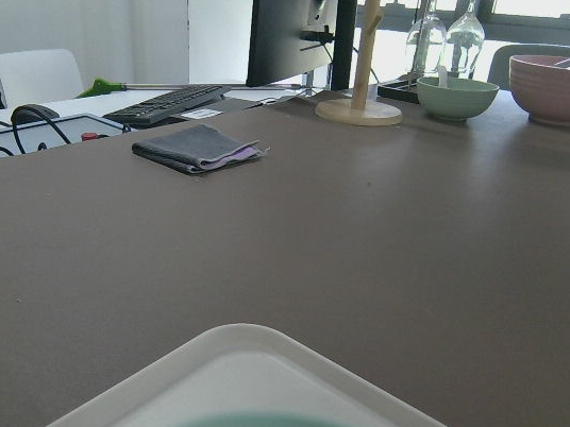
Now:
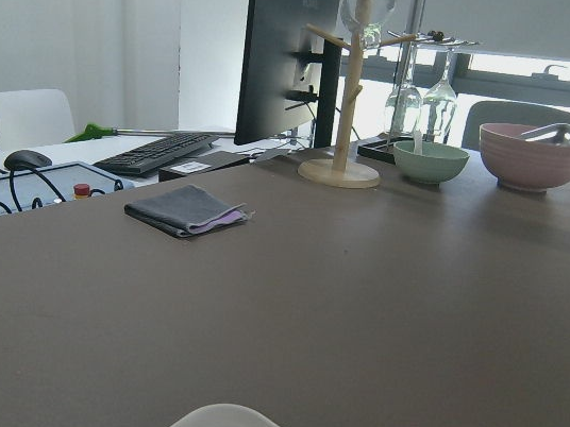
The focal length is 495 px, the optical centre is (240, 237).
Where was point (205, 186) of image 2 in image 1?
[217, 125]
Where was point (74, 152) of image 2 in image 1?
[82, 106]
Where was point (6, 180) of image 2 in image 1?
[12, 131]
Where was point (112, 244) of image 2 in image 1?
[119, 181]
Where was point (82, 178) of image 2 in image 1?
[90, 129]
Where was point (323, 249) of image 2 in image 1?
[343, 181]
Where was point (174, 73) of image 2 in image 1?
[184, 28]
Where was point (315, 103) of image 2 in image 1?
[331, 44]
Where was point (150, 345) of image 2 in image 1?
[159, 273]
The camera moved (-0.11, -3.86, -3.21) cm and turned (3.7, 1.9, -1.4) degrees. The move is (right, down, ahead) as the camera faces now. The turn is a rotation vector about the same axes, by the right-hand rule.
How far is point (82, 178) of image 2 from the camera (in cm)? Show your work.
Same point in image 1: (90, 129)
Lens distortion: small
Without the rotation = (90, 129) rotated by (-3.7, -1.9, 1.4) degrees = (76, 157)
Shift in y = 157 - 178 = -21 px
Pixels from centre = 157 - 237 = -80 px
Depth = (focal length · move down - pixels from centre · move ahead) / shift = (495 · (-3.86) - (-80) · (-3.21)) / (-21) = (-1910.7 - 256.8) / (-21) = -2167.5 / (-21) = 103.2 cm
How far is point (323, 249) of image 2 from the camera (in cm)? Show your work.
Same point in image 1: (343, 181)
Lens distortion: small
Without the rotation = (343, 181) rotated by (-3.7, -1.9, 1.4) degrees = (326, 216)
Shift in y = 216 - 249 = -33 px
Pixels from centre = 216 - 237 = -21 px
Depth = (focal length · move down - pixels from centre · move ahead) / shift = (495 · (-3.86) - (-21) · (-3.21)) / (-33) = (-1910.7 - 67.41) / (-33) = -1978.11 / (-33) = 59.9 cm
